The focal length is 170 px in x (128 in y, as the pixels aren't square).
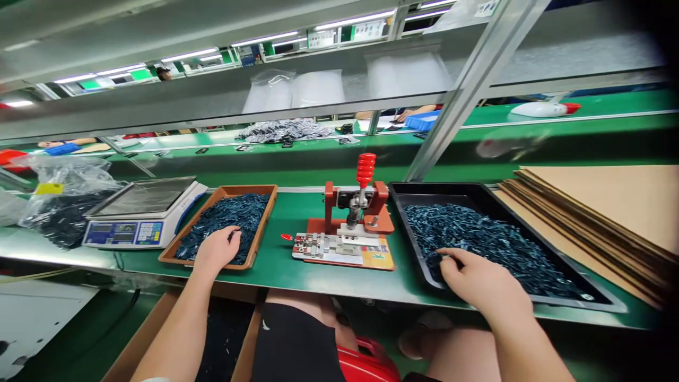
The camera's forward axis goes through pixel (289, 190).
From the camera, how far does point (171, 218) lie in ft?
1.774

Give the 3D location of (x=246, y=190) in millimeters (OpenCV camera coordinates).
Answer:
(-174, -2, 674)

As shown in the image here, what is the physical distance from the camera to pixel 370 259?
1.300 feet

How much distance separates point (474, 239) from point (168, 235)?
81.6 cm

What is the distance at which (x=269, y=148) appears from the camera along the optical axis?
3.819 feet

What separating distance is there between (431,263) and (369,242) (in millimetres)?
167

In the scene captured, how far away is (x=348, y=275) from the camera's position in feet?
1.266

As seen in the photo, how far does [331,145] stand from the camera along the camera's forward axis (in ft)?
3.348

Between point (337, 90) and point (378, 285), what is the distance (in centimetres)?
62.3

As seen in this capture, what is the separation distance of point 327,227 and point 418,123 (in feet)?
3.528

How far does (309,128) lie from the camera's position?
3.829 feet

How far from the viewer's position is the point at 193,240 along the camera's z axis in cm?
48.4

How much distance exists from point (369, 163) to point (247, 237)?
40.4 cm

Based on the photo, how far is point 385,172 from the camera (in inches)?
64.53

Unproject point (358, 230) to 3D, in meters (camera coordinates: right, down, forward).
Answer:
(0.146, 0.111, 0.351)

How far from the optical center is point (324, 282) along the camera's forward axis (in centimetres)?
38.8

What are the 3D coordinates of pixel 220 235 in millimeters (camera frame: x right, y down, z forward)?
(-162, 137, 386)
